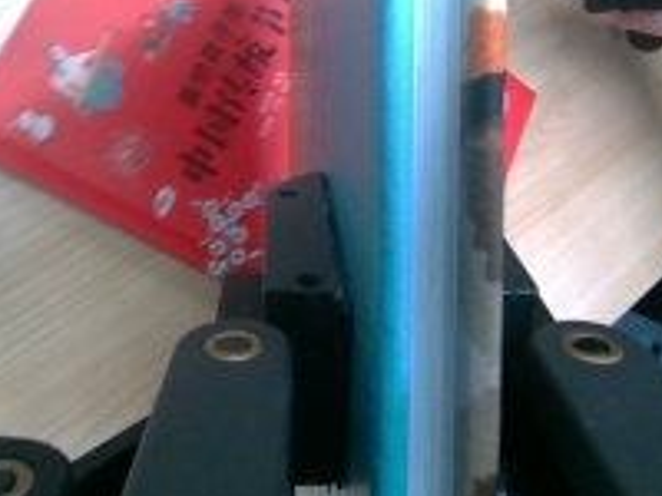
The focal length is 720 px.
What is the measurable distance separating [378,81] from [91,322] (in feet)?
0.830

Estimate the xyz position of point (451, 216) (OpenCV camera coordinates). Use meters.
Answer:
(0.011, -0.003, 0.067)

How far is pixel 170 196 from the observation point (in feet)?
0.988

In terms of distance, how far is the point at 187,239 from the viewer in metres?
0.305

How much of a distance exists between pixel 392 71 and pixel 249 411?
34mm

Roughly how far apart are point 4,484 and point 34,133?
0.792ft

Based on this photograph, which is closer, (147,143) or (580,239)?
(147,143)

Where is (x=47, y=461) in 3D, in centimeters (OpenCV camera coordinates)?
(-2.5, 1.8, 6.1)

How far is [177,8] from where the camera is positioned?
0.305 meters

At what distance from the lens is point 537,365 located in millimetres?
75

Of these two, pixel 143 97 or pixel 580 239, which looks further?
pixel 580 239

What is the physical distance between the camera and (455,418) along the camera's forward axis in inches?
2.71

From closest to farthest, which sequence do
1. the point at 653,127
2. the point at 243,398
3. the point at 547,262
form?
1. the point at 243,398
2. the point at 547,262
3. the point at 653,127

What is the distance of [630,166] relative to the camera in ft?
1.500

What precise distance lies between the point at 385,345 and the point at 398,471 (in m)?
0.012

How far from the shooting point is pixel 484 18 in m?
0.066

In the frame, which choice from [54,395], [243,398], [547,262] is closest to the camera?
[243,398]

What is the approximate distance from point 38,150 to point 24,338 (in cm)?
7.5

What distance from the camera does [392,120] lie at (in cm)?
6.8

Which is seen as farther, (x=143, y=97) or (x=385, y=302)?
(x=143, y=97)

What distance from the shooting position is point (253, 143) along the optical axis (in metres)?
0.321

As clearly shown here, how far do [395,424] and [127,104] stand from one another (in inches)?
9.96

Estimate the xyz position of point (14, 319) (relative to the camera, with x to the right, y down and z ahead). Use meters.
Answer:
(-0.126, 0.028, 0.280)
